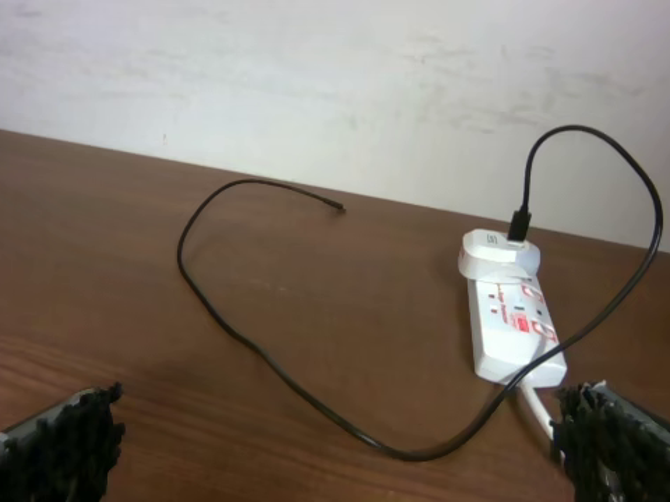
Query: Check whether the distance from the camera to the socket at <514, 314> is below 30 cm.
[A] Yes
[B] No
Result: [B]
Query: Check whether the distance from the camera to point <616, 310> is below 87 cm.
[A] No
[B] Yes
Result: [B]
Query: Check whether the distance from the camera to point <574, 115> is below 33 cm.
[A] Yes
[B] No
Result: [B]
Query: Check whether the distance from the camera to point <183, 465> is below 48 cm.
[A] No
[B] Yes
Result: [B]
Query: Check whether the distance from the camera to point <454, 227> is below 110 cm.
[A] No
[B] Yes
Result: [B]
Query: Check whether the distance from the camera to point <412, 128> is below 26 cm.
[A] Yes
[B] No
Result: [B]
